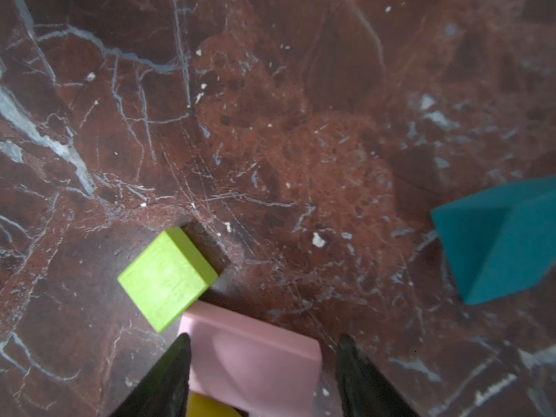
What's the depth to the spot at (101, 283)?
11.4 cm
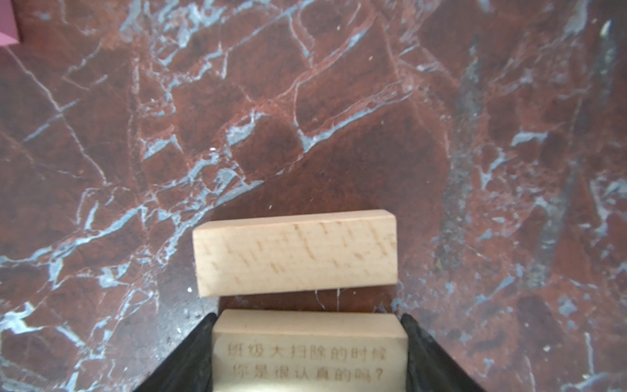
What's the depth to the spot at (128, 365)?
10.2 cm
